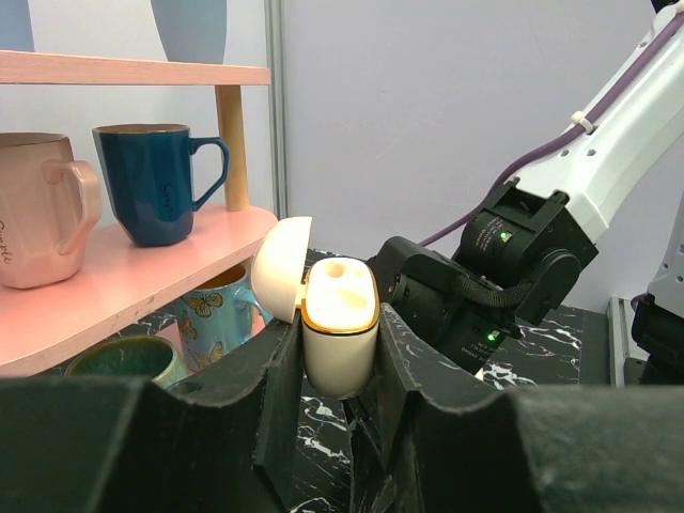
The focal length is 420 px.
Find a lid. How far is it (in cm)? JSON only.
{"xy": [279, 262], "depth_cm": 11.0}
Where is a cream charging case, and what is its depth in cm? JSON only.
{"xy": [338, 301], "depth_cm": 11.7}
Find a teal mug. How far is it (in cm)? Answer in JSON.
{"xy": [215, 312], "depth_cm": 45.4}
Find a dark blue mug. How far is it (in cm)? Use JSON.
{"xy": [145, 165], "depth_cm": 37.1}
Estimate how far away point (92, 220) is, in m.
0.302
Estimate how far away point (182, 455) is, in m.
0.042
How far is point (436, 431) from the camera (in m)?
0.050
